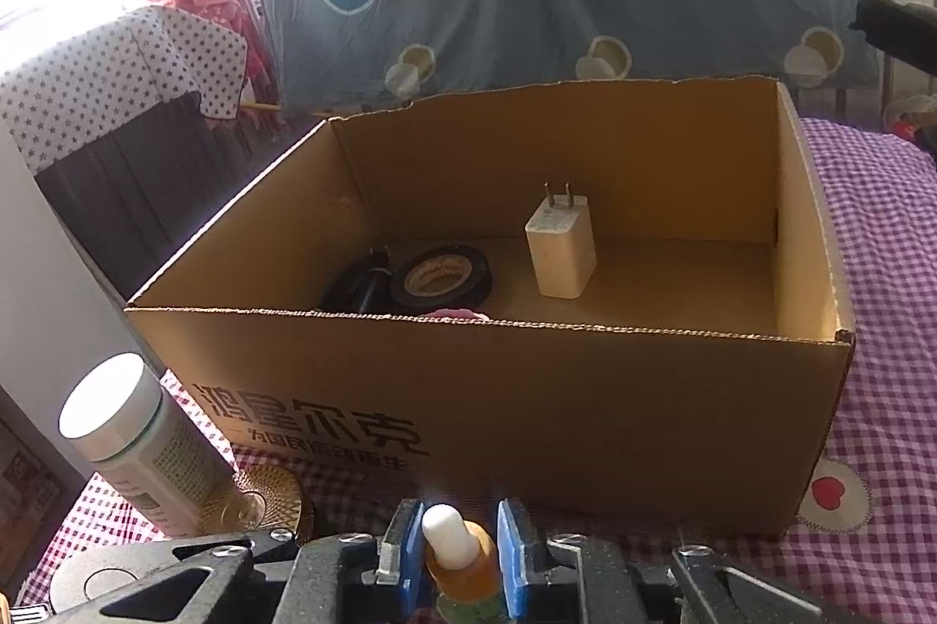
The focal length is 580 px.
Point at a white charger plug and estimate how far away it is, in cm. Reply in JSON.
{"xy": [561, 246], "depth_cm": 29.5}
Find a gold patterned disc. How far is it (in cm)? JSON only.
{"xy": [259, 505], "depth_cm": 22.0}
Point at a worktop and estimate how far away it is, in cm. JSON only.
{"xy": [931, 435], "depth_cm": 19.3}
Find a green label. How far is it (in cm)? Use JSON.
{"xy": [474, 615], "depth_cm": 12.2}
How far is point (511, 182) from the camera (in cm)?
34.6
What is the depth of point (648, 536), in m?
0.208
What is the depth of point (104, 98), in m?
0.852
